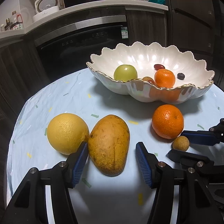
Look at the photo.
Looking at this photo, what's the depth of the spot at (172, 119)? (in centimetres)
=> I'd say 11.3cm.
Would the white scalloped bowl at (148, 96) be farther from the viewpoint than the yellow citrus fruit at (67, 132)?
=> yes
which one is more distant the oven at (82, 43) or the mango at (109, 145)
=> It would be the oven.
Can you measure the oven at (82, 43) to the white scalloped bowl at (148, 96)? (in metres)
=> They're about 0.605m apart.
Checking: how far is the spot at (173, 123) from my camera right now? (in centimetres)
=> Depth: 11.2cm.
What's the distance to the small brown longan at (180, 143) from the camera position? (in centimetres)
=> I'd say 10.5cm.
